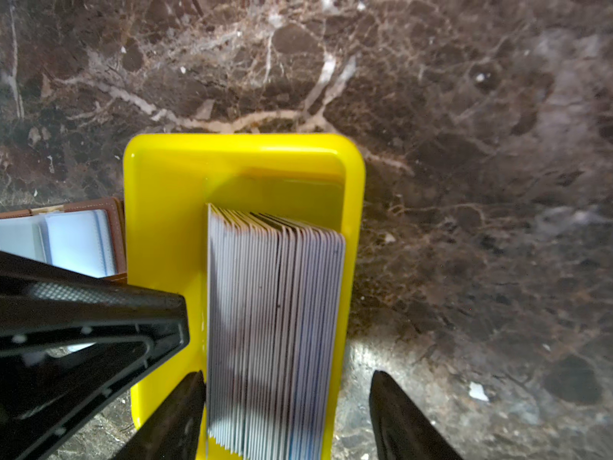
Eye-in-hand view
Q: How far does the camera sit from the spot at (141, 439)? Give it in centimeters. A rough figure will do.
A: around 6 centimeters
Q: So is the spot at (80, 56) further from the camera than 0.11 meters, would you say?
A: yes
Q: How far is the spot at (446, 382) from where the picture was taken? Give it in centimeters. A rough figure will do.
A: around 11 centimeters
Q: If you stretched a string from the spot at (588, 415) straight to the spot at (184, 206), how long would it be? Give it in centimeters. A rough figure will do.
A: around 18 centimeters
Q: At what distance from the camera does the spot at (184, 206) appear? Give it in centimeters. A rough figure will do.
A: around 12 centimeters
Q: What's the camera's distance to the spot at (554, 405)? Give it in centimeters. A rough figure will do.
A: around 10 centimeters
